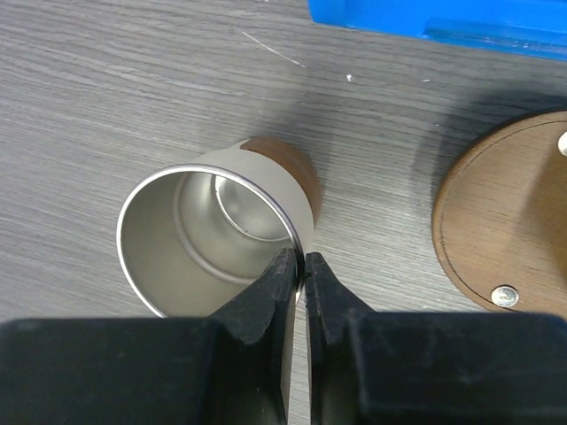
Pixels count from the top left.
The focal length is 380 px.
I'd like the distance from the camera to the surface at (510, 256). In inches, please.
6.6 in

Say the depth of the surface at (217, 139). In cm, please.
22.5 cm

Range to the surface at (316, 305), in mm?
91 mm

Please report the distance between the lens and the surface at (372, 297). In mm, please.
232 mm

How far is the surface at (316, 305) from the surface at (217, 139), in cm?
15.6 cm

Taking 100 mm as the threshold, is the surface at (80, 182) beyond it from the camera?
yes

